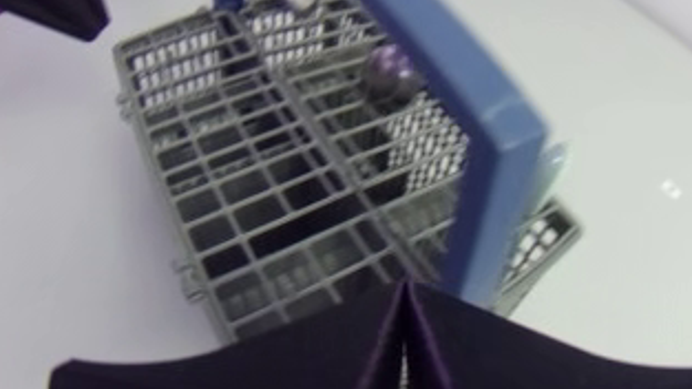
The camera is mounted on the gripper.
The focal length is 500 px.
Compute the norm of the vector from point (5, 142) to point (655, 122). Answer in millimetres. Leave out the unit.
603

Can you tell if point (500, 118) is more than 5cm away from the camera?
Yes

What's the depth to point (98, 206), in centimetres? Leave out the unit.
33.1

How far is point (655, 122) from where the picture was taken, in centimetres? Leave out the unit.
42.2

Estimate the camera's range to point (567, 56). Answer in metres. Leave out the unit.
0.477

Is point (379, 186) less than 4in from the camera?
No

